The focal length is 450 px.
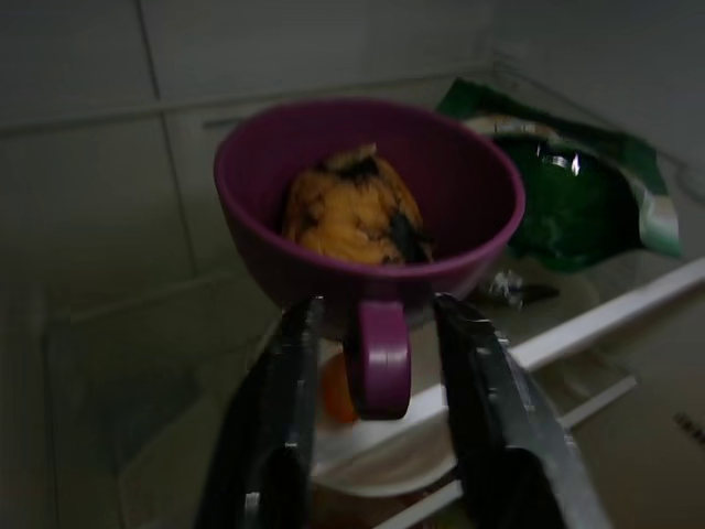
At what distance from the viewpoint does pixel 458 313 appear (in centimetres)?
9.8

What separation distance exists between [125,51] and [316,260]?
23.1cm

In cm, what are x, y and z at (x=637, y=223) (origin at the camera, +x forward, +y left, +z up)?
(18.5, -11.7, 1.7)

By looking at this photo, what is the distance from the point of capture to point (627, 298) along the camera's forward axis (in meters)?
0.195

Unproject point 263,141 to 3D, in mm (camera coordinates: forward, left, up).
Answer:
(172, 36, 47)

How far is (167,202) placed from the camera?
335mm

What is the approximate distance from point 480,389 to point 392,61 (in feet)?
1.097

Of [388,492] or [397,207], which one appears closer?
[397,207]

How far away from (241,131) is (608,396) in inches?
13.27

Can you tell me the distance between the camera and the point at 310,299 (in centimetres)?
11.1

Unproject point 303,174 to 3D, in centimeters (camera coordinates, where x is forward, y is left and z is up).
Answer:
(17.7, 2.1, 3.5)

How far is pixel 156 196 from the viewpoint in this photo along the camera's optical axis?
1.078ft

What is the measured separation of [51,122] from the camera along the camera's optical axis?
0.269m

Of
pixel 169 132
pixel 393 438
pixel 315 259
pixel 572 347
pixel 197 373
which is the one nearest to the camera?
pixel 315 259

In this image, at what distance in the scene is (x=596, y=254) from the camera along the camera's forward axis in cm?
19.4

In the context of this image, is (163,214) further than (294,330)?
Yes

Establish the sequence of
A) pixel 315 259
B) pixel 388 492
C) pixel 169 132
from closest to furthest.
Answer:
pixel 315 259 < pixel 388 492 < pixel 169 132

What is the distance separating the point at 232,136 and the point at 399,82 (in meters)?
0.248

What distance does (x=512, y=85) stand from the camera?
38.7cm

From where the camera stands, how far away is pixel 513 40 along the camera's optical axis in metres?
0.375

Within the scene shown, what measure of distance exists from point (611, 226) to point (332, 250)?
0.410ft

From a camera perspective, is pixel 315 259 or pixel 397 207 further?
pixel 397 207

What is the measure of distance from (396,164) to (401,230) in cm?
4.4
